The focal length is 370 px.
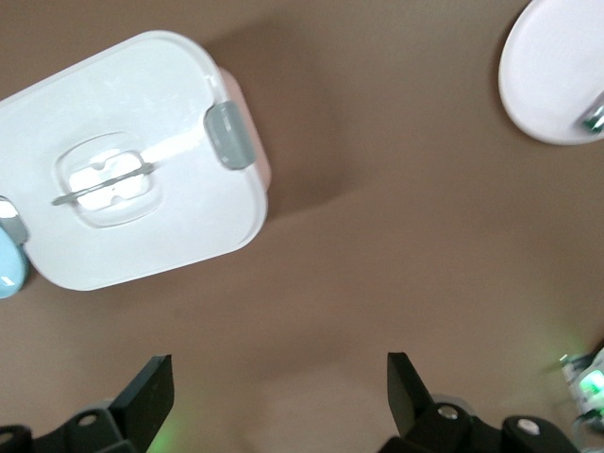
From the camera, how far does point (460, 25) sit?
17.02 inches

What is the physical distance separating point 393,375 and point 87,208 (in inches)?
16.88

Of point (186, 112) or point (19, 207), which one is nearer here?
point (186, 112)

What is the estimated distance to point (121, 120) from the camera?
39.1cm

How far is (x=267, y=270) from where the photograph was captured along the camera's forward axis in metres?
0.601

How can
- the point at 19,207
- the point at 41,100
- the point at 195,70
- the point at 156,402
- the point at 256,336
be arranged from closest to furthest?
the point at 156,402, the point at 195,70, the point at 41,100, the point at 19,207, the point at 256,336

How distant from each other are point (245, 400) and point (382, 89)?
61.9 cm

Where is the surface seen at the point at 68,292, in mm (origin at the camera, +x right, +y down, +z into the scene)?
(-451, 123, 694)

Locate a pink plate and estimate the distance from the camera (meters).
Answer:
[553,75], 0.431 meters

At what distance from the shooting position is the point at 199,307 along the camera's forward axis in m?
0.652

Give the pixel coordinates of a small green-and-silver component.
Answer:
(595, 118)

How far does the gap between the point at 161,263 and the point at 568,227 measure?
0.542 m

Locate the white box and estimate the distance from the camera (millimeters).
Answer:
(142, 217), 430 millimeters

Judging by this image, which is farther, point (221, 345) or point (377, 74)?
point (221, 345)

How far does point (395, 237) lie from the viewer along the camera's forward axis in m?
0.543

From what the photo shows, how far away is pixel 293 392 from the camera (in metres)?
0.691

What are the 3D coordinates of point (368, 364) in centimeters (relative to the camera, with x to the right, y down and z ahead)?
(11.3, 24.0, 63.8)

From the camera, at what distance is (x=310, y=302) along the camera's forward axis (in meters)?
0.609

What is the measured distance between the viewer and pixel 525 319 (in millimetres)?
557

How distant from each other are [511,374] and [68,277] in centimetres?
68.8
